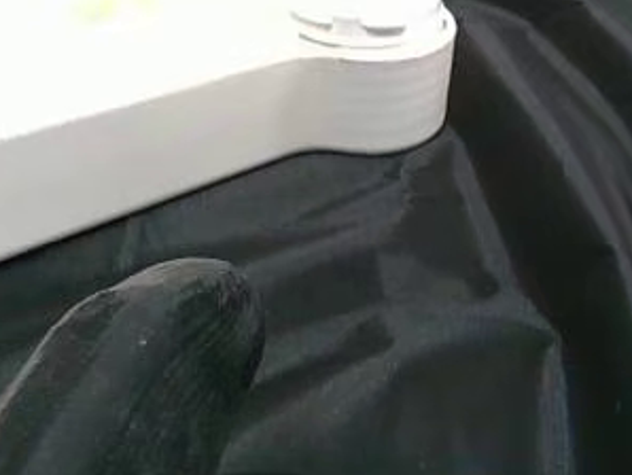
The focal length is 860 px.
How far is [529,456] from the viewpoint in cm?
16.0

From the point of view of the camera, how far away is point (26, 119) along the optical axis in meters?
0.20

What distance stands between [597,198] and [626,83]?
0.07 meters

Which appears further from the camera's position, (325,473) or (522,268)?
(522,268)

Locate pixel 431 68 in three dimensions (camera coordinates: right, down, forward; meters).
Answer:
(0.035, -0.050, 0.249)

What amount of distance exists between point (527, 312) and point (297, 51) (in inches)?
3.86

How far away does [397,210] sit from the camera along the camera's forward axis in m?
0.24

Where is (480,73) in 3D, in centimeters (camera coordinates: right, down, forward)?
(5.8, -5.8, 29.1)

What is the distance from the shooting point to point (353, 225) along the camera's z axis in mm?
230

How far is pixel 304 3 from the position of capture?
0.24 metres

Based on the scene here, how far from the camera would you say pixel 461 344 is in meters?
0.19

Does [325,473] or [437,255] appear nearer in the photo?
[325,473]

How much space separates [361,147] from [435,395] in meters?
0.10

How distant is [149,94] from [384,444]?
0.11 meters

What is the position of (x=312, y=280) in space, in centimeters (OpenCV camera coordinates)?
(0.0, 1.0, 21.0)

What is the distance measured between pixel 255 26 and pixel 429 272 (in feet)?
0.37

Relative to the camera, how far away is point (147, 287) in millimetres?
87

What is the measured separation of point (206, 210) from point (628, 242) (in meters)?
0.11

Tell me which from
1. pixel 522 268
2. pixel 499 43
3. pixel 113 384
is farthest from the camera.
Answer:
pixel 499 43

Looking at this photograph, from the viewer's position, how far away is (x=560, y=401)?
0.17 meters

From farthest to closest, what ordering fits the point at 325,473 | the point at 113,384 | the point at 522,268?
the point at 522,268, the point at 325,473, the point at 113,384

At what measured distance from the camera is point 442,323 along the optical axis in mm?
196
